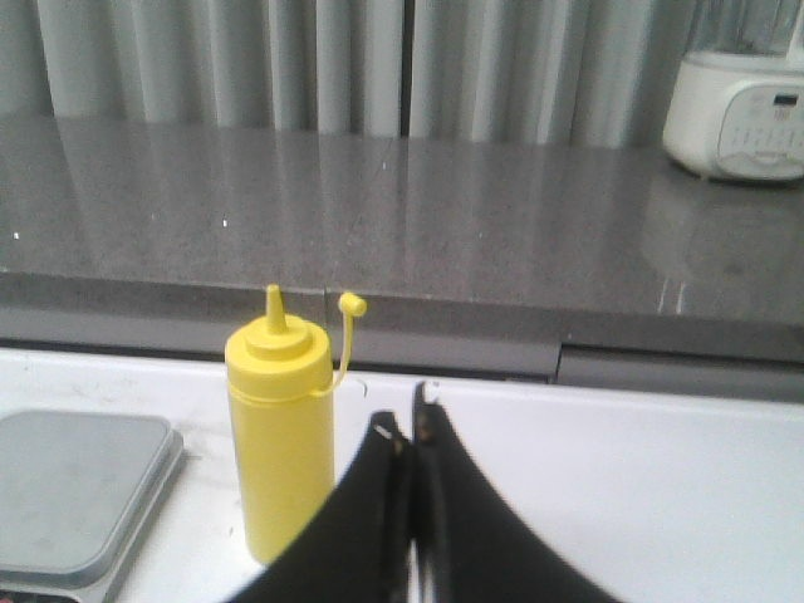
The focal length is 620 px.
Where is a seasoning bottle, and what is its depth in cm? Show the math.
Pixel: (283, 429)
Edge pixels: (229, 414), (333, 433)
Size in pixels = sqrt((333 - 229)^2 + (433 - 414)^2) = 106 px
True size ≈ 6.4 cm
Depth = focal length * true size / size in pixels = 620 * 6.4 / 106 = 37.4 cm
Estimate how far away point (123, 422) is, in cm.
48.4
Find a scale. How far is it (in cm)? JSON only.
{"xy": [76, 496], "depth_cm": 41.4}
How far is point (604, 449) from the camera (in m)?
0.533
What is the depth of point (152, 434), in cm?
47.3
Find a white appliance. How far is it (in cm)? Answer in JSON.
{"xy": [738, 113], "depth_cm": 85.4}
